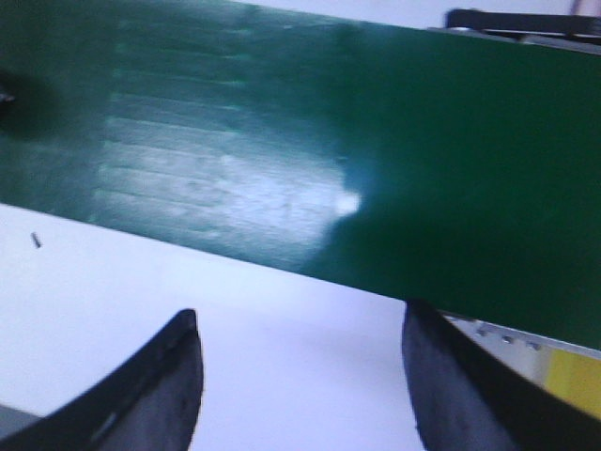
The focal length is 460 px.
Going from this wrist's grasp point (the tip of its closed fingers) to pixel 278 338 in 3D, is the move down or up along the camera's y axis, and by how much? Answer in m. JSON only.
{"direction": "down", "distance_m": 0.057}

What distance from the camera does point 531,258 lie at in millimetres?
246

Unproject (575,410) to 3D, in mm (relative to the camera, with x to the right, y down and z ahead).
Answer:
(41, 29, 68)

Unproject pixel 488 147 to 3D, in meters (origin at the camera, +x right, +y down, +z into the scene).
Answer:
(0.102, -0.036, 0.248)

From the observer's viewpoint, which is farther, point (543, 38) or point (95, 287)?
point (95, 287)

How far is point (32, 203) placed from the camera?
11.10 inches

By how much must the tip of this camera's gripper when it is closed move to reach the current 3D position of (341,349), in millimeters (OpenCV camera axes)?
(28, 64, 211)

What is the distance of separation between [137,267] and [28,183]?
98mm

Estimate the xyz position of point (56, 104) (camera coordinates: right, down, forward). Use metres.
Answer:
(-0.144, -0.066, 0.280)

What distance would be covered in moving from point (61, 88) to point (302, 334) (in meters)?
0.223

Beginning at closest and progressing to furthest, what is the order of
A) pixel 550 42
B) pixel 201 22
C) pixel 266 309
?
pixel 550 42
pixel 201 22
pixel 266 309

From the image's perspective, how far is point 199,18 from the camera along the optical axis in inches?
10.52

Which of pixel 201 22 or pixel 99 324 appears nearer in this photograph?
pixel 201 22

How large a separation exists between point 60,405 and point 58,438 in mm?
344

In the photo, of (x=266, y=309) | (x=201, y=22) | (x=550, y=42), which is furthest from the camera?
(x=266, y=309)

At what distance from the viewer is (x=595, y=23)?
248 millimetres

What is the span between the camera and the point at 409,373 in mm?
110

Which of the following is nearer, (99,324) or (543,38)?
(543,38)

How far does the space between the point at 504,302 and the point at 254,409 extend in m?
0.190

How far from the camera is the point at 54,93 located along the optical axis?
11.02 inches

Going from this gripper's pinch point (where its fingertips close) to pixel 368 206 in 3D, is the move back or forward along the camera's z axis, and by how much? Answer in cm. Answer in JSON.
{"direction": "forward", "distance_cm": 14.0}

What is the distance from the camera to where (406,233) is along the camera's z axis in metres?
0.254

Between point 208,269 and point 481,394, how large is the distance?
11.16 inches

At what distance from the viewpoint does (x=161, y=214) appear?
271 millimetres

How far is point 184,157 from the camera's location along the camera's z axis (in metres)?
0.269

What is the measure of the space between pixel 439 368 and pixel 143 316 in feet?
0.978

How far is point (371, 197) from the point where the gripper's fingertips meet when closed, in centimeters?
15.0
